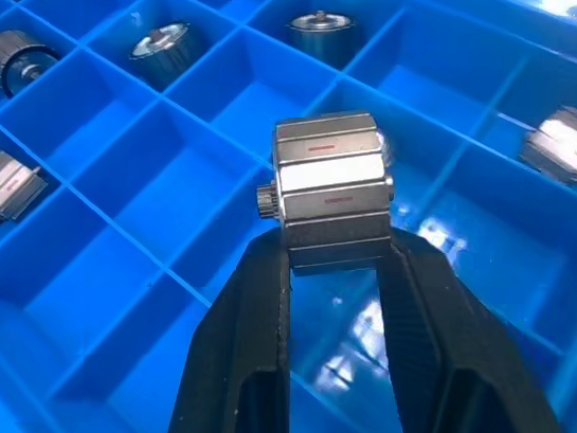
I want to know how far point (358, 228) is from point (518, 213).
Options: 2in | 4in

4in

depth check: point (483, 246) beyond point (327, 159)?
Options: No | Yes

Yes

Guess how far point (177, 264) is from the lens.
Options: 6in | 20in | 13in | 8in

6in

